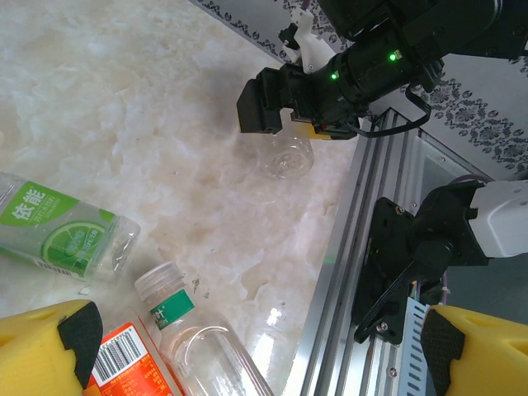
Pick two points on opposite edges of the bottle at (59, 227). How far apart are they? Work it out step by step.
Actual span ≈ 5.9 cm
Opposite edges: (44, 268), (71, 197)
Span in the image = √((71 − 44)² + (268 − 197)²) = 76 px
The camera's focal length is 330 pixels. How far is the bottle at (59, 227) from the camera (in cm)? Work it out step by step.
Distance = focal length × actual span ÷ span in the image = 330 × 5.9 ÷ 76 = 25.6 cm
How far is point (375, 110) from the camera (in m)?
0.618
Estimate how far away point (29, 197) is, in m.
0.251
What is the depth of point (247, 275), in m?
0.357
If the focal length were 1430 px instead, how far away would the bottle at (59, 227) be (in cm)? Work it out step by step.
Distance = focal length × actual span ÷ span in the image = 1430 × 5.9 ÷ 76 = 111.0 cm
